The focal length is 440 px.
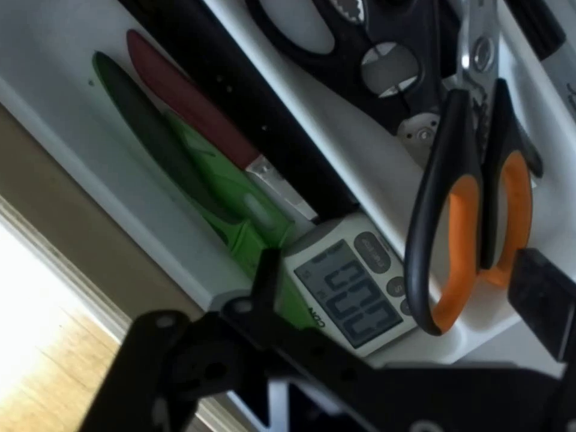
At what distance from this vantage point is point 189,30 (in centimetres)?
20.8

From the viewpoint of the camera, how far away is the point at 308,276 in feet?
0.810

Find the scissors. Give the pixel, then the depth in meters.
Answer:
(458, 234), 0.197 meters

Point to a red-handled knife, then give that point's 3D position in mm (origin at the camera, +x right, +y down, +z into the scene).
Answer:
(188,96), at (-50, -61, 228)

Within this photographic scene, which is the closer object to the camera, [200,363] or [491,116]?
[200,363]

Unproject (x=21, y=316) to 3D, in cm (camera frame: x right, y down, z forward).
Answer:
(-67.7, 25.6, 115.8)

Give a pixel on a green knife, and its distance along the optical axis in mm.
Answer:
(224,192), 243 mm

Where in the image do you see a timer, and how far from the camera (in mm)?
(347, 293), 250 mm

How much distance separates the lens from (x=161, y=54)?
0.738ft

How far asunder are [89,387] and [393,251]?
4.030ft

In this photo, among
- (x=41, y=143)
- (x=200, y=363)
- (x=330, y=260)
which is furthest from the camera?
(x=330, y=260)

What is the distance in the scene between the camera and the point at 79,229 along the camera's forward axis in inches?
7.50

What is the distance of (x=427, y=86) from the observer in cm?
20.7

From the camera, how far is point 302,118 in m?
0.201

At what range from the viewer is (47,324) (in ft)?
3.812

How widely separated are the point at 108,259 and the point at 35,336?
3.857 ft

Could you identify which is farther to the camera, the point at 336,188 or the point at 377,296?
the point at 377,296

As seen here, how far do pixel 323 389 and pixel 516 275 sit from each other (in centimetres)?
10.6

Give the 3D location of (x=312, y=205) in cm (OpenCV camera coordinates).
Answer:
(1.4, -0.6, 24.5)

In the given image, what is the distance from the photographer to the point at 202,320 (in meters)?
0.120

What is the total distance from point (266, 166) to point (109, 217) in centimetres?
8.2

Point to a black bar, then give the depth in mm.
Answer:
[261,120], 224 mm
